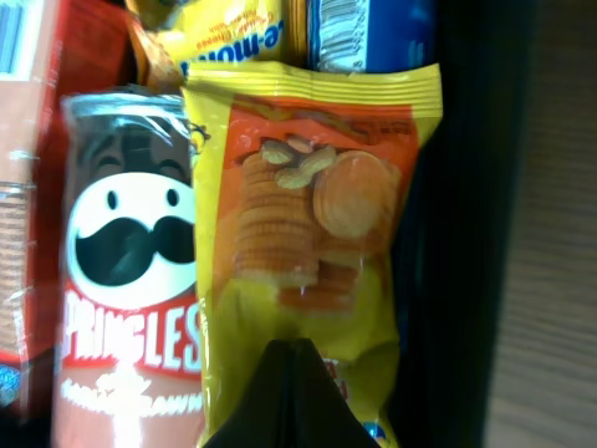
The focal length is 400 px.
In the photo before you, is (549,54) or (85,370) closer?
(85,370)

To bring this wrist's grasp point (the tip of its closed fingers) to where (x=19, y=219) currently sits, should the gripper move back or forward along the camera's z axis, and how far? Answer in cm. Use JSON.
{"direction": "forward", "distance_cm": 2.4}

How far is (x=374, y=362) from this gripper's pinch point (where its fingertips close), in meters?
0.023

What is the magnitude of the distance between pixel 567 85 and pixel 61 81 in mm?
177

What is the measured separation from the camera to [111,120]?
3.97 inches

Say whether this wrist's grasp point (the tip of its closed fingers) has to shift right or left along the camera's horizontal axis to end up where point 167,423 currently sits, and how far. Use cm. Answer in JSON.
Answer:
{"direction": "left", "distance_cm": 3.1}

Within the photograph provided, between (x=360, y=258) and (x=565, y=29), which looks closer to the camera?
(x=360, y=258)

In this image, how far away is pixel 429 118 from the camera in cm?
10.4

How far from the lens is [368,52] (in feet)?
0.375

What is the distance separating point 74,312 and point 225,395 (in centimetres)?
4.8

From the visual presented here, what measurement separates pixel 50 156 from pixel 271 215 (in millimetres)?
79

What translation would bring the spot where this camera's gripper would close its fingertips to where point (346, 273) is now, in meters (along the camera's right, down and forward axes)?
(0.015, -0.023, 0.001)

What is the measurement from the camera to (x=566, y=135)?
0.503ft

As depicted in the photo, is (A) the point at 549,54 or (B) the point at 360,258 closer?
(B) the point at 360,258

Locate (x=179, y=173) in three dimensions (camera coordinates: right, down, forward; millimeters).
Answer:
(-30, -13, 100)

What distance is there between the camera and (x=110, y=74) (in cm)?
13.3

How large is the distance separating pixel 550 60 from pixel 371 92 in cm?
9.5

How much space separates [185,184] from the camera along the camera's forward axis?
0.100 m

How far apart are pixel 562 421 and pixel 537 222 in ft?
0.252

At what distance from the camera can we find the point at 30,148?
119mm

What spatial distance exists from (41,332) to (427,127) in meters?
0.130

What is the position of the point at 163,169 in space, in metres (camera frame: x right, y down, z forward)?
(-0.034, -0.013, 0.099)

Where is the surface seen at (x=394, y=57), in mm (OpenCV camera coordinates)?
(27, -47, 115)

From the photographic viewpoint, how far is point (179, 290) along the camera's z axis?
10.1 cm

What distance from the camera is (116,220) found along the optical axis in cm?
10.0
